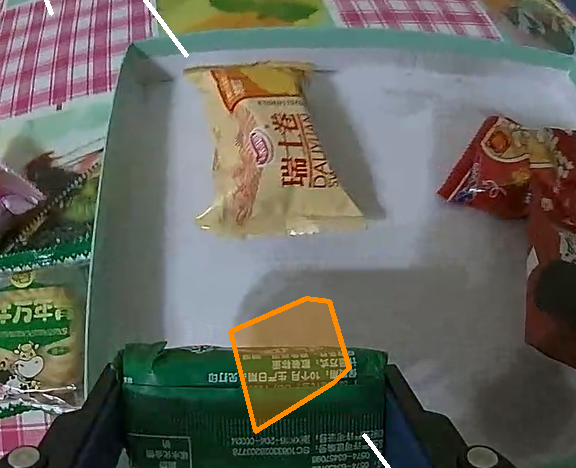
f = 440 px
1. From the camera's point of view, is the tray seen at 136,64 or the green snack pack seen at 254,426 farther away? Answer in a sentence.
Of the green snack pack seen at 254,426 and the tray seen at 136,64, the one with the larger depth is the tray.
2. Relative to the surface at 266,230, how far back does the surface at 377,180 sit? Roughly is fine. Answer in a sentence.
Along the optical axis, the surface at 377,180 lies beyond the surface at 266,230 by 0.04 metres.
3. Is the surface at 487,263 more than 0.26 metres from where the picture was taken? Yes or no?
no
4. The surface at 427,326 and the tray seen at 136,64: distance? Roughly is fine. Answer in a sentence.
Taking depth into account, the surface at 427,326 and the tray seen at 136,64 are 0.20 metres apart.
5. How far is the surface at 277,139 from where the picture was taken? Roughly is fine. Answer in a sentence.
From the viewpoint of this photo, the surface at 277,139 is 0.17 metres away.
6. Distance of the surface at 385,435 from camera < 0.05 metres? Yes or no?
no
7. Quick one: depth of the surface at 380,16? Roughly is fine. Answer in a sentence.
The estimated depth of the surface at 380,16 from the camera is 0.28 metres.
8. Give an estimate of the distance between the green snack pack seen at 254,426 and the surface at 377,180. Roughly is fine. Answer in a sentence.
The Euclidean distance from the green snack pack seen at 254,426 to the surface at 377,180 measures 0.15 metres.
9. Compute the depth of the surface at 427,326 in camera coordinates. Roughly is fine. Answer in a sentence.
From the viewpoint of this photo, the surface at 427,326 is 0.18 metres away.
